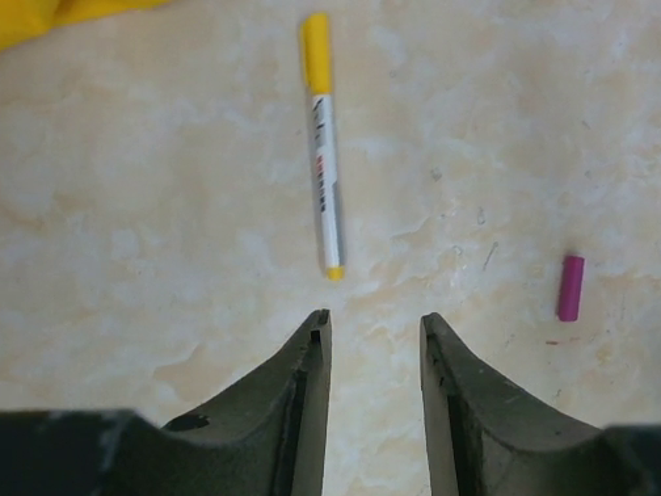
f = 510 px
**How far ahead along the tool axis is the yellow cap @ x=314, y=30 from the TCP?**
Around 181 millimeters.

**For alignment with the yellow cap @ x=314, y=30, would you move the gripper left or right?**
Left.

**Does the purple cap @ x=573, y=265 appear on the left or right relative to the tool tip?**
Right.

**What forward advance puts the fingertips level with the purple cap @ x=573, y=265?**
Around 124 millimeters.

